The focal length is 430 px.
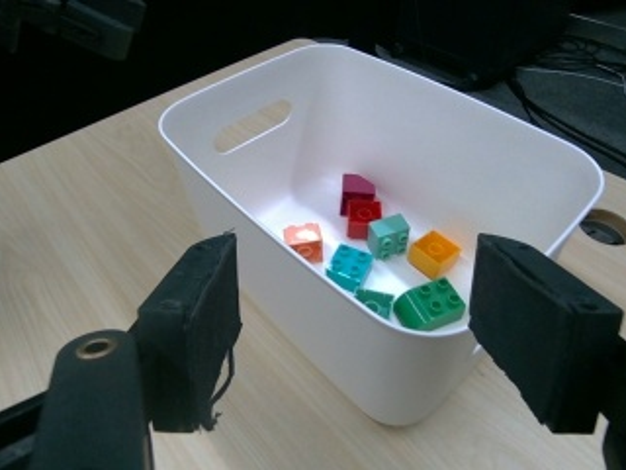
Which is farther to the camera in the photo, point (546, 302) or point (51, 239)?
point (51, 239)

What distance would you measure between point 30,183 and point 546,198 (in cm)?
53.0

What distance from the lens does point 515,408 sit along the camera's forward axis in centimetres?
29.9

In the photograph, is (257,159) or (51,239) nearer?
(257,159)

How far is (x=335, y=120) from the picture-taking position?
0.407 m

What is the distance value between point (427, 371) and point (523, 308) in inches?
5.49

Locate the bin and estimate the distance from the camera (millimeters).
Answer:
(227, 93), 338 millimeters

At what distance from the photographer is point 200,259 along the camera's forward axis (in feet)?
0.280

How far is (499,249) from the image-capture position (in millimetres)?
89

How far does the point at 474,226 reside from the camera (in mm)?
350

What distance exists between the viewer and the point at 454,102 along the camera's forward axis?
0.310 meters

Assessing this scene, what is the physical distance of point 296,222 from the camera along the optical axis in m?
0.424

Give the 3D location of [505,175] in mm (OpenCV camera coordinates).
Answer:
(140, -43, 306)

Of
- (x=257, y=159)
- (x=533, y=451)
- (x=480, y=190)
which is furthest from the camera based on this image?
(x=257, y=159)

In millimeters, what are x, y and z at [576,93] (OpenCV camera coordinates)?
(1098, -592, 1747)

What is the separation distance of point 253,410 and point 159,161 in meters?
0.327

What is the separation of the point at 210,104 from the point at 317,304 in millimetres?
191

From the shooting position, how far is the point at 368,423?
0.975ft
